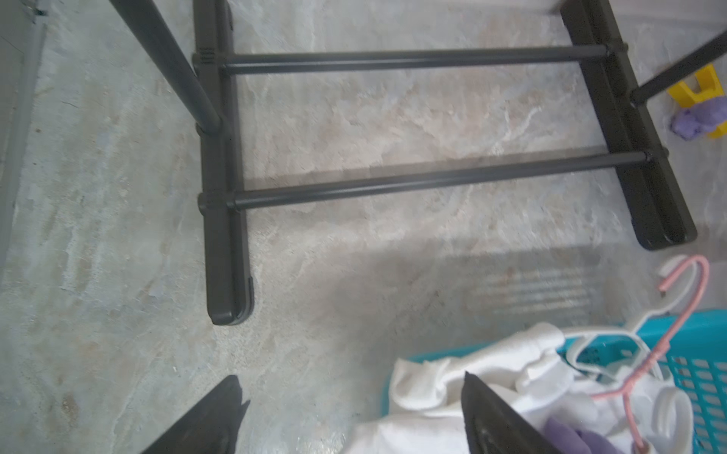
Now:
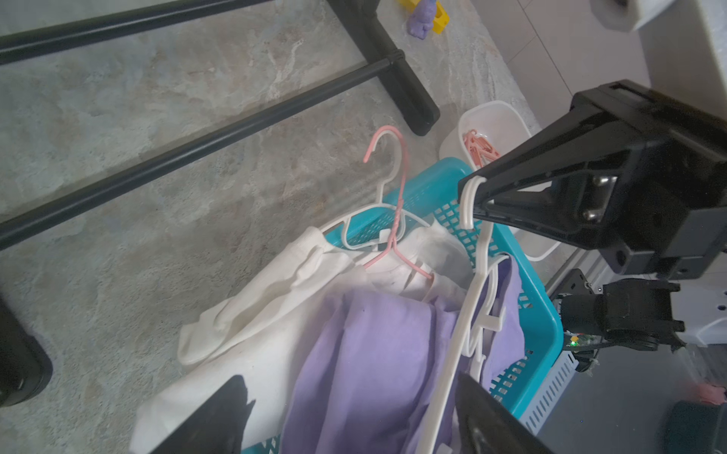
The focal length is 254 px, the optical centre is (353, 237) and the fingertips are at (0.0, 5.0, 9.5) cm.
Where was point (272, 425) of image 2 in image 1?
out of view
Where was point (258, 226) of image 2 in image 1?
[438, 271]
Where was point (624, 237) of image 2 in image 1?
out of view
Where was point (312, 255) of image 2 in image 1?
[546, 359]
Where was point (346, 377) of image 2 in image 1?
out of view
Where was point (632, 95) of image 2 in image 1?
out of view
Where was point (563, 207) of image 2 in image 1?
out of view
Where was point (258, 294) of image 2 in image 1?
[480, 370]
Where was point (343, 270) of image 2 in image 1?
[569, 391]
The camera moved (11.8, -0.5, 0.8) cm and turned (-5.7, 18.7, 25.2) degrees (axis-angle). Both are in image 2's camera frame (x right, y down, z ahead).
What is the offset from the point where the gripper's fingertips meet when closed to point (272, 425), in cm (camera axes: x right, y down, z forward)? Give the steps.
Same point in image 1: out of view, so can't triangulate
Depth ≈ 17.6 cm
Right of the camera ≈ -5.6 cm
Down from the camera ≈ 12.2 cm
Offset = (right, down, depth) - fingertips = (-5.6, 12.2, 17.6) - (0.0, 5.0, 9.5) = (-5.6, 7.2, 8.1) cm
Between the fingers? no
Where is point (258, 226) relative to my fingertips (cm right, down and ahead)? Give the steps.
Same point in image 1: (438, 271)
Lens distortion: small
Without the rotation = (438, 271) rotated by (5.7, -18.7, -25.2) degrees = (355, 225)
Parallax in x = 355 - 258 = 97 px
Pixels from centre = 355 - 353 = 2 px
Depth = (focal length × move right - pixels from centre × move ahead) / parallax = (254 × 11.8 - 2 × 0.8) / 97 = (2997.2 - 1.6) / 97 = 2995.6 / 97 = 30.9 cm
Right of the camera = (x - centre x) × depth / focal length = (258 - 353) × 30.9 / 254 = -11.6 cm
Down from the camera = (y - centre y) × depth / focal length = (226 - 237) × 30.9 / 254 = -1.3 cm
Offset = (right, down, depth) - fingertips = (-11.6, -1.3, 30.9) - (0.0, 5.0, 9.5) = (-11.6, -6.3, 21.4) cm
Between the fingers? no
